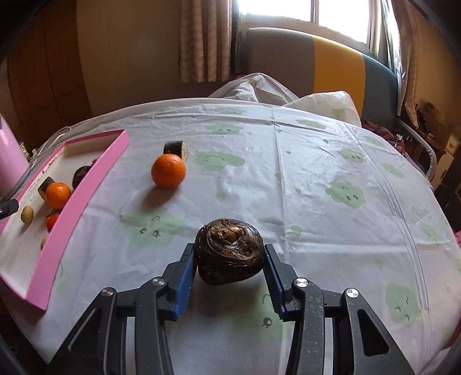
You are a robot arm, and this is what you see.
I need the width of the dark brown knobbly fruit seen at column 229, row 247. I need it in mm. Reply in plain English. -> Side to side, the width of the dark brown knobbly fruit seen at column 229, row 247 is about 43 millimeters.
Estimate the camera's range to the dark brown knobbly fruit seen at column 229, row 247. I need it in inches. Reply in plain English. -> The distance between the lens and the dark brown knobbly fruit seen at column 229, row 247 is 4.0 inches.
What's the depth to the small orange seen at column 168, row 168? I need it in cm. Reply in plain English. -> The small orange seen at column 168, row 168 lies at roughly 17.3 centimeters from the camera.
